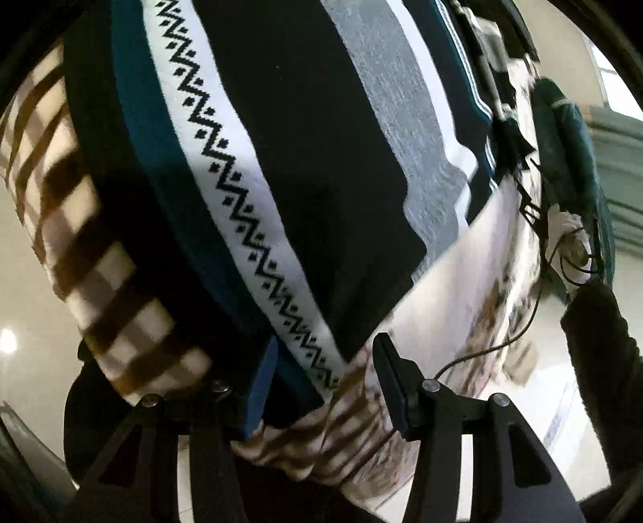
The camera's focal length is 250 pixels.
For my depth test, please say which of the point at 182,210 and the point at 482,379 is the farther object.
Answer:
point at 482,379
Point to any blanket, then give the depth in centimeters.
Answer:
120,321, 6.9 cm
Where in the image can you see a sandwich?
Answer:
not in the image
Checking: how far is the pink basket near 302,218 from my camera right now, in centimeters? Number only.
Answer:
no pink basket in view
